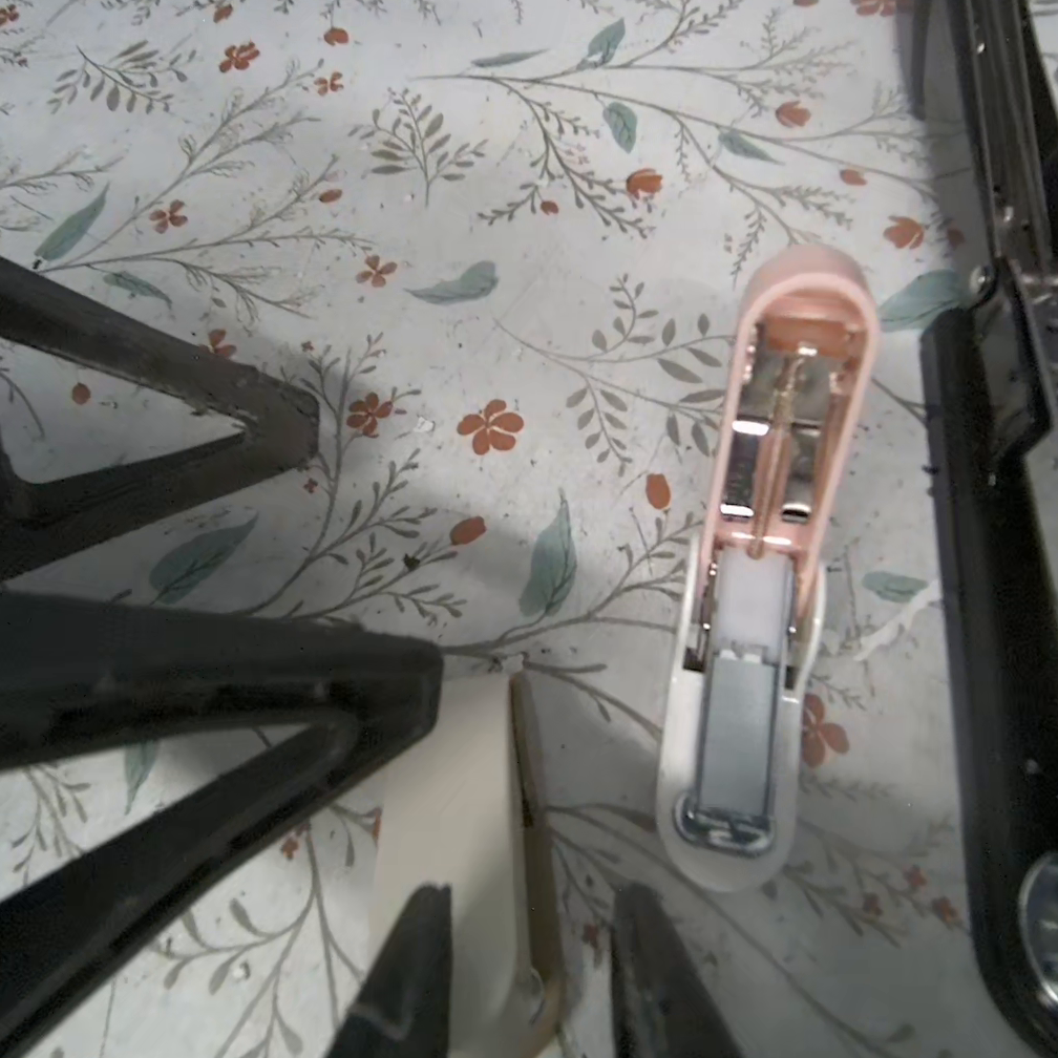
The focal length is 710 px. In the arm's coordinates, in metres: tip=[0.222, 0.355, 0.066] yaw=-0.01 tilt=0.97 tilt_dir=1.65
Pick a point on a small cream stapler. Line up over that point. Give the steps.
Small cream stapler: pixel (471, 834)
Spot straight below the gripper: (542, 925)
Error right in the image ≈ -0.011 m
Error up in the image ≈ 0.013 m
Image right, in the arm's axes = (cos(yaw), sin(yaw)) = (cos(-0.01), sin(-0.01)) = (1.000, -0.010)
Image up, in the arm's axes = (-sin(yaw), cos(yaw)) = (0.010, 1.000)
Move = error right * image right + error up * image up = -0.011 * (1.000, -0.010) + 0.013 * (0.010, 1.000) = (-0.011, 0.013) m
Target = tip + move = (0.222, 0.355) + (-0.011, 0.013) = (0.211, 0.368) m
Distance to move = sqrt((-0.011)^2 + 0.013^2) = 0.017 m
Lined up to begin with (within 0.02 m)? 0.017 < 0.02, so yes
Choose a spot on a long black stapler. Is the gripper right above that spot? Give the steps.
Long black stapler: pixel (1012, 520)
Spot straight below the gripper: (542, 925)
Error right in the image ≈ 0.100 m
Error up in the image ≈ 0.070 m
Image right, in the arm's axes = (cos(yaw), sin(yaw)) = (cos(-0.01), sin(-0.01)) = (1.000, -0.010)
Image up, in the arm's axes = (-sin(yaw), cos(yaw)) = (0.010, 1.000)
Move = error right * image right + error up * image up = 0.100 * (1.000, -0.010) + 0.070 * (0.010, 1.000) = (0.101, 0.069) m
Target = tip + move = (0.222, 0.355) + (0.101, 0.069) = (0.323, 0.424) m
Distance to move = sqrt(0.101^2 + 0.069^2) = 0.122 m
Lined up (within 0.02 m)? 0.122 >= 0.02, so no
